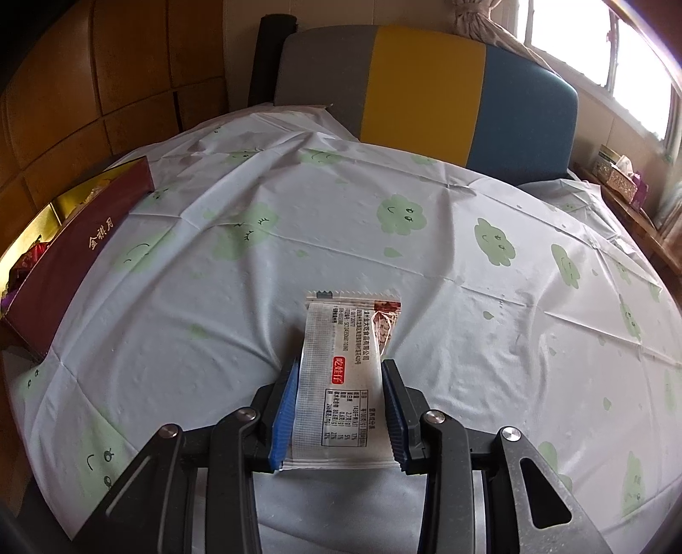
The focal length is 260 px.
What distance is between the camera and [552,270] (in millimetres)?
191

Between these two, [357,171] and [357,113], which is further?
[357,113]

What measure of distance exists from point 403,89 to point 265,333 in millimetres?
888

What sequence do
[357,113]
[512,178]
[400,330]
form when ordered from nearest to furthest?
1. [400,330]
2. [512,178]
3. [357,113]

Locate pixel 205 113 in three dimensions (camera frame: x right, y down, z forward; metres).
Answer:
(-0.694, -0.958, 0.972)

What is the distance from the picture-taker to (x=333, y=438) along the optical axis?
9.2cm

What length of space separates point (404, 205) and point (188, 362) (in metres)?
0.217

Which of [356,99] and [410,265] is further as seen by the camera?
[356,99]

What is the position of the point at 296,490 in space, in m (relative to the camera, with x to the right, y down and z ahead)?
(-0.018, 0.079, 0.086)

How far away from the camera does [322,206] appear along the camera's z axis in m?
0.217

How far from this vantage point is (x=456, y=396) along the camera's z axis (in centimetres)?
11.7

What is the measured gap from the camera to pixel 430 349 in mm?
136

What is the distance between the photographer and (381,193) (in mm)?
240

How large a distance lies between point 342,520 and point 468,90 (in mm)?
972

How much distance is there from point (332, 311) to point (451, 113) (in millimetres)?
855

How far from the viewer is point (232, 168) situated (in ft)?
0.896

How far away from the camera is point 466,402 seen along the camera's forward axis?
0.378ft
